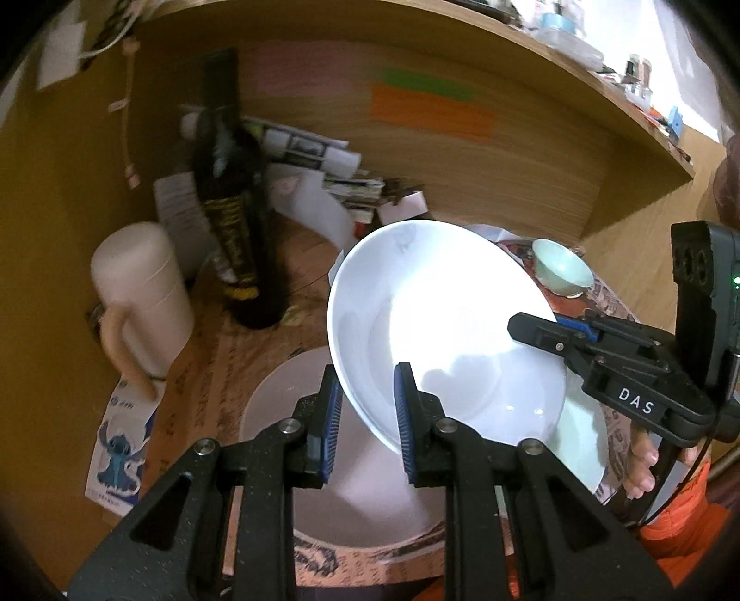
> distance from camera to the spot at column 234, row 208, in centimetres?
21.0 centimetres
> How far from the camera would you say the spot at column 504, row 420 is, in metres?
0.145 metres
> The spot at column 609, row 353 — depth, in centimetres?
10.5 centimetres
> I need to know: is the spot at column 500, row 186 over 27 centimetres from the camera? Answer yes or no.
yes
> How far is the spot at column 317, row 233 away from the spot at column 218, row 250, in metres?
0.122 metres
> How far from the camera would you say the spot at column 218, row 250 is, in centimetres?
23.6 centimetres
